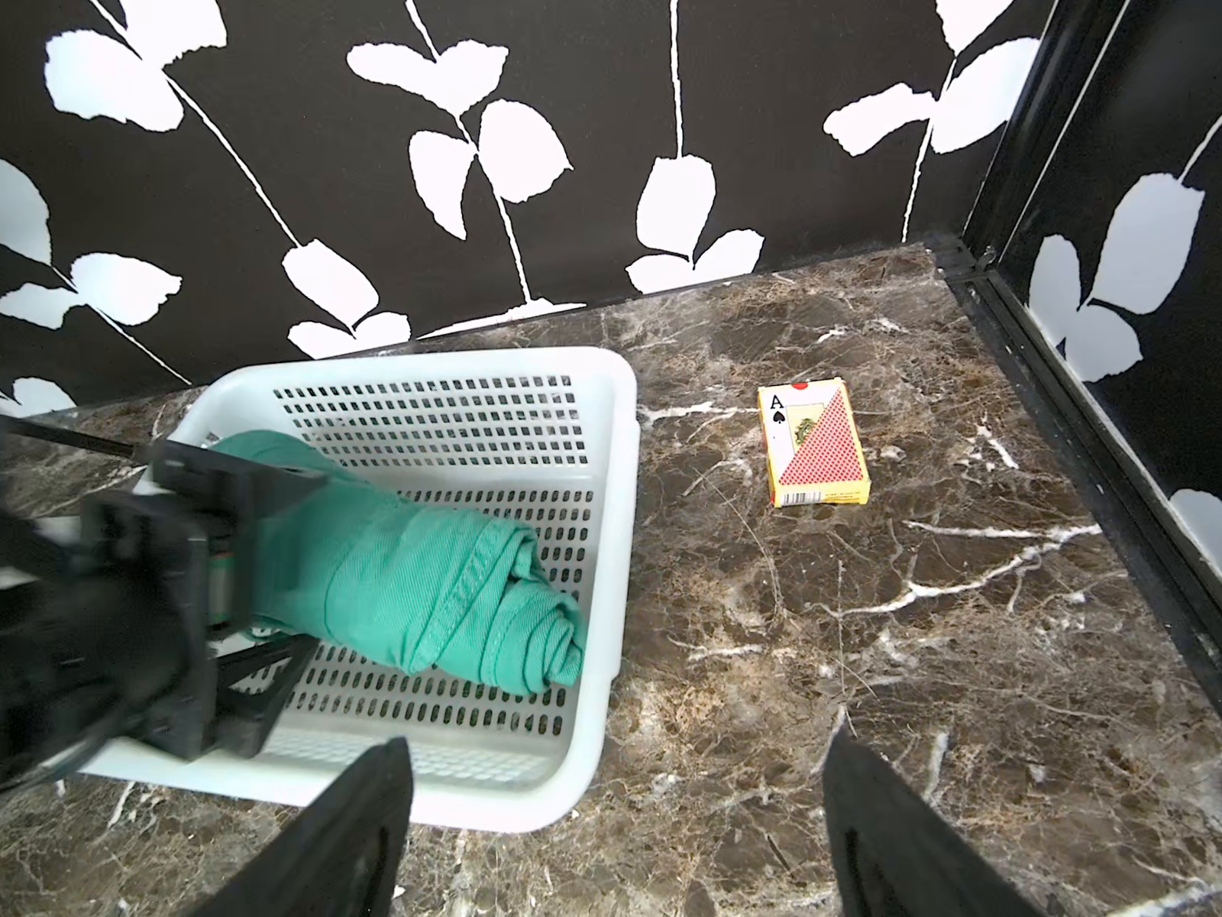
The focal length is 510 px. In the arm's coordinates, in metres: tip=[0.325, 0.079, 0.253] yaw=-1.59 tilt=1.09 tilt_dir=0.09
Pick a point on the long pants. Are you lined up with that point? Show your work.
Long pants: at (424, 586)
Going straight down, the gripper lands at: (696, 829)
Error right in the picture ~ -0.121 m
Error up in the picture ~ 0.090 m
Picture right, in the arm's axes = (cos(yaw), sin(yaw)) = (cos(-1.59), sin(-1.59)) = (-0.019, -1.000)
Picture up, in the arm's axes = (-sin(yaw), cos(yaw)) = (1.000, -0.019)
Move = error right * picture right + error up * picture up = -0.121 * (-0.019, -1.000) + 0.090 * (1.000, -0.019) = (0.092, 0.119) m
New position = tip + move = (0.325, 0.079) + (0.092, 0.119) = (0.417, 0.198) m
Length of the move = sqrt(0.092**2 + 0.119**2) = 0.150 m
Lined up (within 0.02 m)? 0.150 >= 0.02, so no
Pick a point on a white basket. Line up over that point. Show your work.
White basket: at (439, 364)
Going straight down, the gripper lands at: (696, 829)
Error right in the picture ~ -0.155 m
Error up in the picture ~ 0.255 m
Picture right, in the arm's axes = (cos(yaw), sin(yaw)) = (cos(-1.59), sin(-1.59)) = (-0.019, -1.000)
Picture up, in the arm's axes = (-sin(yaw), cos(yaw)) = (1.000, -0.019)
Move = error right * picture right + error up * picture up = -0.155 * (-0.019, -1.000) + 0.255 * (1.000, -0.019) = (0.258, 0.150) m
New position = tip + move = (0.325, 0.079) + (0.258, 0.150) = (0.583, 0.229) m
Length of the move = sqrt(0.258**2 + 0.150**2) = 0.298 m
Already lined up (within 0.02 m)? 0.298 >= 0.02, so no
